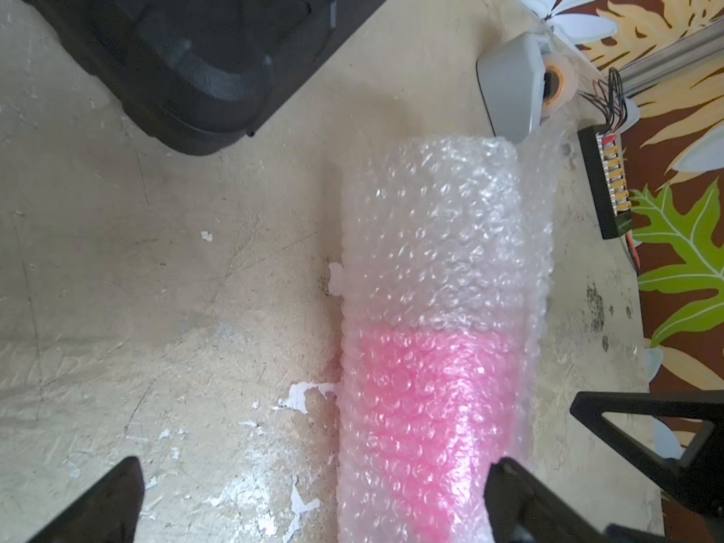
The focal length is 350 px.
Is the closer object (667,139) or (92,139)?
(92,139)

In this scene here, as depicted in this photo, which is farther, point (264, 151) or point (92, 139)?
point (264, 151)

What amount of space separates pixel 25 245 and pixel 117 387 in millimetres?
68

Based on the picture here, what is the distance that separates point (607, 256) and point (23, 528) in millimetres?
617

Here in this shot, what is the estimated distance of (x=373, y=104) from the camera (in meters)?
0.270

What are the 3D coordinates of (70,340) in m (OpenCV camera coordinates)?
(-0.125, 0.028, 0.135)

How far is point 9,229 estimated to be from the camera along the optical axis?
0.127 meters

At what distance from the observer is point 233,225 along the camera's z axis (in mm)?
189

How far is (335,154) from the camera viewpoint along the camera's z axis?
241 mm

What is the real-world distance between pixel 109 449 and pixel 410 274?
0.155 metres

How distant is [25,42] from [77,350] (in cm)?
12.8

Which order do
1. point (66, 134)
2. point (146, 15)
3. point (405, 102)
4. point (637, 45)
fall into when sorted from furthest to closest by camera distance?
point (637, 45) → point (405, 102) → point (66, 134) → point (146, 15)

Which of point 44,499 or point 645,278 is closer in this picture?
point 44,499

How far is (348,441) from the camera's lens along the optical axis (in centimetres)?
18.4

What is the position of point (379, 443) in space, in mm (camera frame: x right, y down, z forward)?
(8, 81, 176)

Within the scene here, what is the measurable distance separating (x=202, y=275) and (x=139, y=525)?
110 millimetres

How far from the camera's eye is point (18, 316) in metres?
0.125

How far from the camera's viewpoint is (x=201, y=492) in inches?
6.34

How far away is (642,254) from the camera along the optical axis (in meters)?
0.640

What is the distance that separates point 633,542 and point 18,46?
0.998 feet

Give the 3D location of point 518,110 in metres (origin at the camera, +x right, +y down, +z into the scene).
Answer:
(0.143, -0.141, 0.355)

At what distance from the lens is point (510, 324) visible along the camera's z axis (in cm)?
18.0

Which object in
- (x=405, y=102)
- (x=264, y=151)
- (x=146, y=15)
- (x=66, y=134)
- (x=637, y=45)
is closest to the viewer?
(x=146, y=15)
